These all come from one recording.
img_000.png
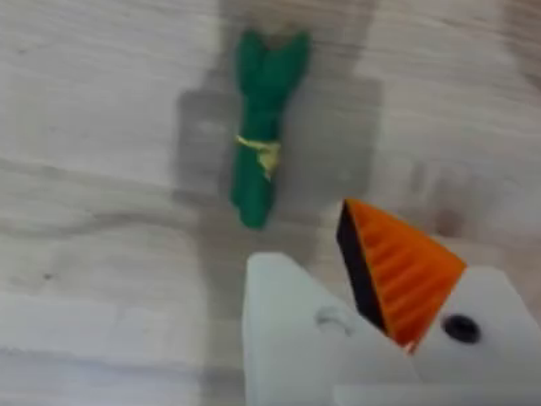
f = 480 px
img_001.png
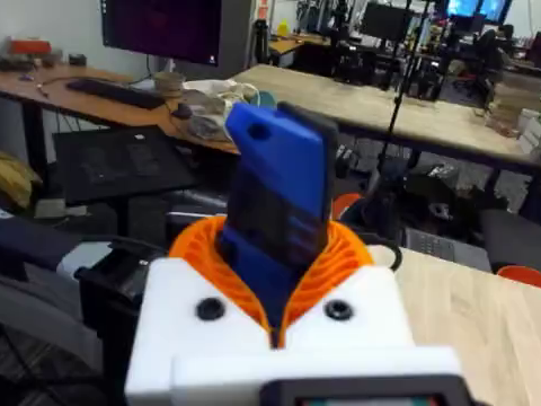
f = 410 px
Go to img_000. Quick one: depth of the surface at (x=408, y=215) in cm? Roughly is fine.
About 31 centimetres

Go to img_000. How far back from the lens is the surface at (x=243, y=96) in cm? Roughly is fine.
About 25 centimetres

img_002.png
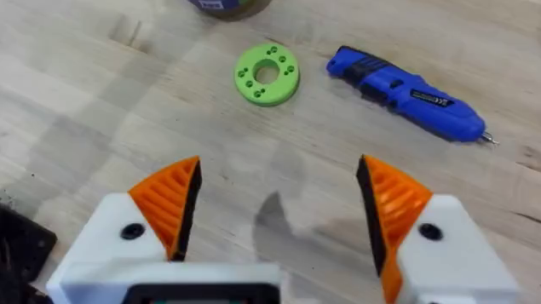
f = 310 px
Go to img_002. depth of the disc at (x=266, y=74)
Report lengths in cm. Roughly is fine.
About 45 centimetres

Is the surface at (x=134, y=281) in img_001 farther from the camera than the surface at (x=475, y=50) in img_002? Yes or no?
No

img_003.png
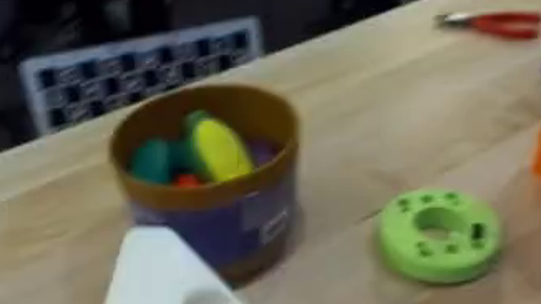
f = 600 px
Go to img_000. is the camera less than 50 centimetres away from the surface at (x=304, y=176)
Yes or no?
Yes

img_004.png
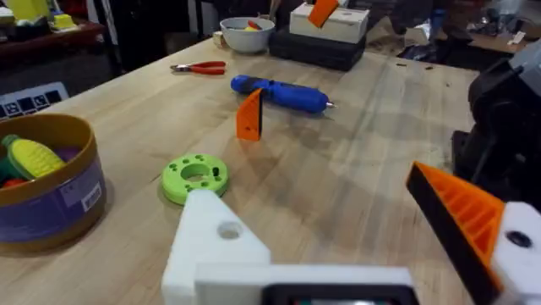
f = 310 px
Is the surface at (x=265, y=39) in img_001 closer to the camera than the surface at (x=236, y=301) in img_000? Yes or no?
No

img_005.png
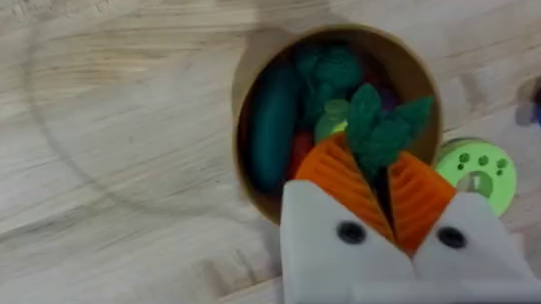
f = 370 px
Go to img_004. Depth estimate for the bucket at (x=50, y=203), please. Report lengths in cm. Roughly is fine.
About 30 centimetres

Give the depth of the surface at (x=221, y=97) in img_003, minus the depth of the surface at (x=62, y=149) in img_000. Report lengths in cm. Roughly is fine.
25 centimetres

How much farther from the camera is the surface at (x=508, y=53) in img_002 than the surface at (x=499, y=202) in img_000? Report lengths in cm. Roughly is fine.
10 centimetres

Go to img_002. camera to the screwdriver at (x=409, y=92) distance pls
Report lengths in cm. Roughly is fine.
About 38 centimetres

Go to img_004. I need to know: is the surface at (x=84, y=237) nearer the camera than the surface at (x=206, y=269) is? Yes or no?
No

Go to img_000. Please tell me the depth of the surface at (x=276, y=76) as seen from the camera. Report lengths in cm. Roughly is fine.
About 24 centimetres

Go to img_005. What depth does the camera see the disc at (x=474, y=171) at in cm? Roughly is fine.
About 35 centimetres

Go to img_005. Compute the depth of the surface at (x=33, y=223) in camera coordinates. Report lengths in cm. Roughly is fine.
About 32 centimetres

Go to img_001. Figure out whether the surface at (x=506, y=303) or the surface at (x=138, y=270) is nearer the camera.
The surface at (x=138, y=270)

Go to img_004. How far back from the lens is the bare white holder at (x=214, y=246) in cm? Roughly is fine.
About 12 centimetres

